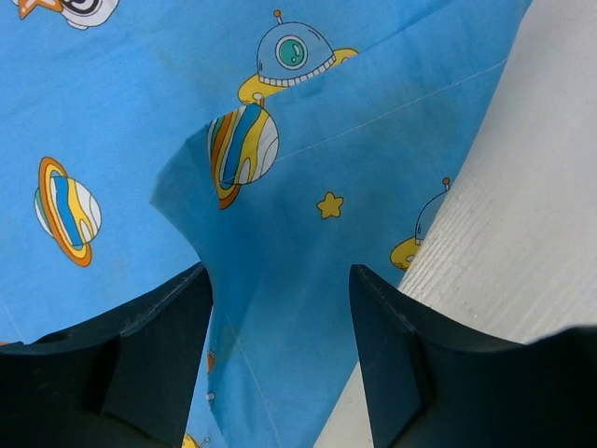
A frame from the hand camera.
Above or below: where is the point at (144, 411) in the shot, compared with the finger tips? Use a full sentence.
The point at (144, 411) appears below the finger tips in the shot.
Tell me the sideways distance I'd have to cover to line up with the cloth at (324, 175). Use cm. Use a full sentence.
I need to move sideways to line up with the cloth at (324, 175), and the move is 2 cm right.
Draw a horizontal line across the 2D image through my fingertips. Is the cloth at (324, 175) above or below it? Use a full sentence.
The cloth at (324, 175) appears above the fingertips in the 2D image.
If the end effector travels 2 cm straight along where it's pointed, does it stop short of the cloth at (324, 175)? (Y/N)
Y
